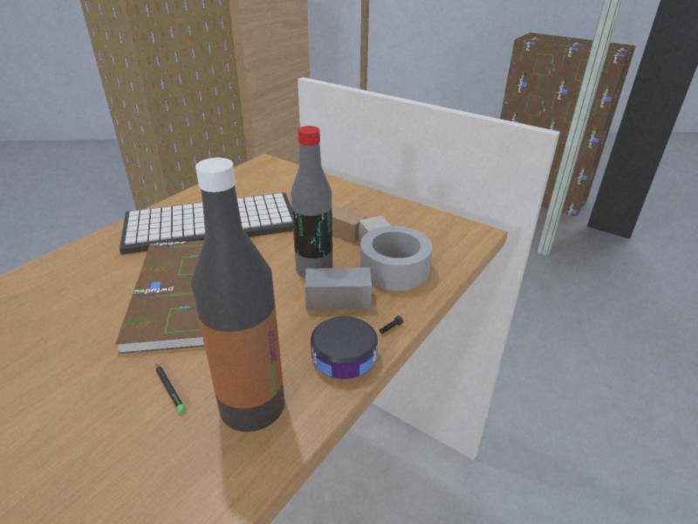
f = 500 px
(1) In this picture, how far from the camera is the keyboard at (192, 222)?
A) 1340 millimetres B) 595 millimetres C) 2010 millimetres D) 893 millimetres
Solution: D)
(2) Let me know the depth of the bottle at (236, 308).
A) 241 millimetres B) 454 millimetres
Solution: B)
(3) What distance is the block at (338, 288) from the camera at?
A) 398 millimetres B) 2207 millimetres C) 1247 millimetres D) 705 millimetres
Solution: D)
